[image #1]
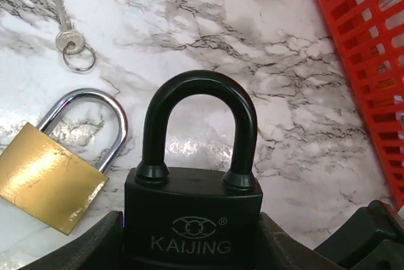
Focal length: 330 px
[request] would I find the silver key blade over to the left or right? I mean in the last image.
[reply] left
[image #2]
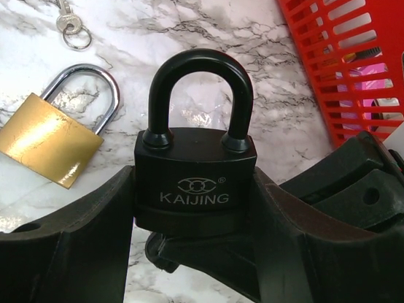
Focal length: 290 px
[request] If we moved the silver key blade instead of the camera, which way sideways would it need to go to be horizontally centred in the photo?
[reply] right
